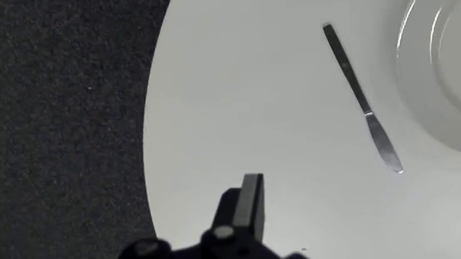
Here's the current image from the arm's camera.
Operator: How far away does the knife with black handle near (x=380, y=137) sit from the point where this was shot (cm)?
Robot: 50.6cm.
